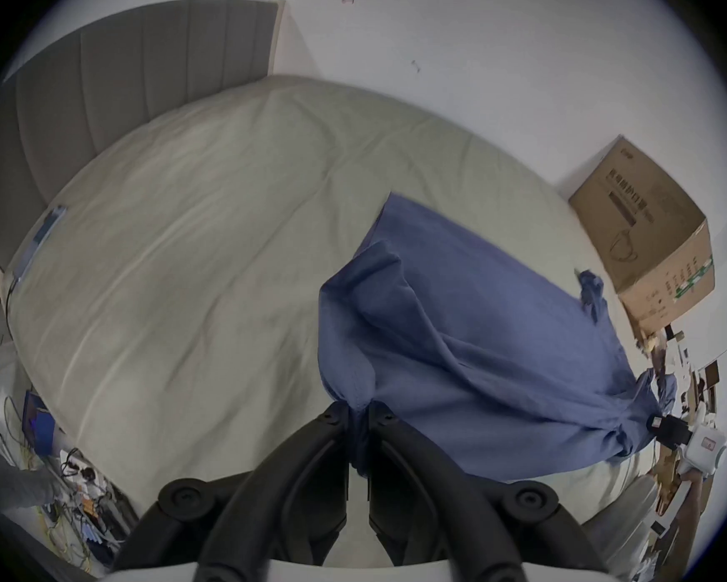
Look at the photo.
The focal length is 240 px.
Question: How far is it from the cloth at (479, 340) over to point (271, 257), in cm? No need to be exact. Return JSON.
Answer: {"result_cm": 21}

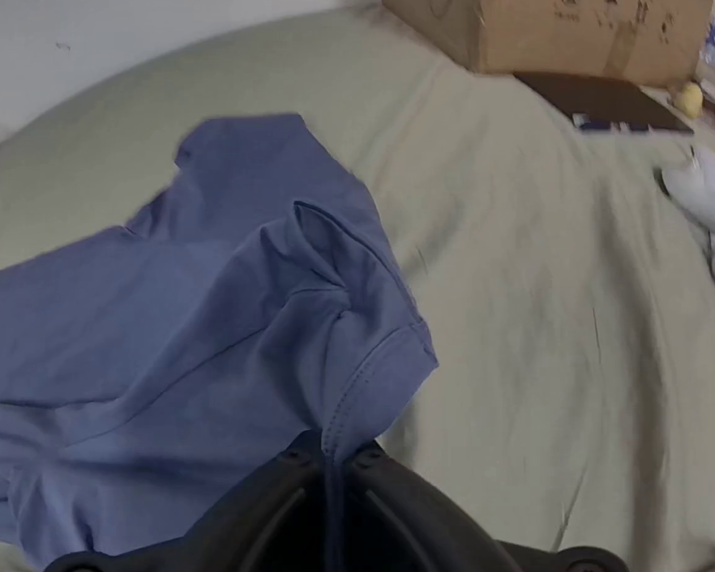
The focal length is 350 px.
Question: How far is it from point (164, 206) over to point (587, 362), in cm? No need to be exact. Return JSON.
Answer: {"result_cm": 35}

